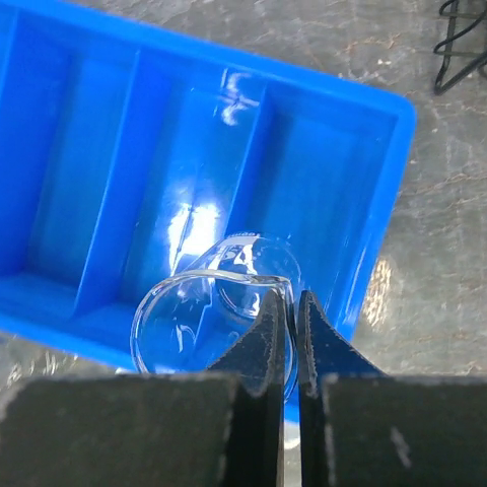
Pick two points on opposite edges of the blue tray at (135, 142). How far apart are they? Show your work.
Physical size ~ 19.4 cm
Opposite edges: (113, 364), (202, 41)
Size in the image = sqrt((202 - 113)**2 + (364 - 41)**2) = 335 px
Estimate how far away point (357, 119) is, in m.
0.253
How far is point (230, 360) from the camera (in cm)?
8.4
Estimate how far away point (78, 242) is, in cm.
31.4
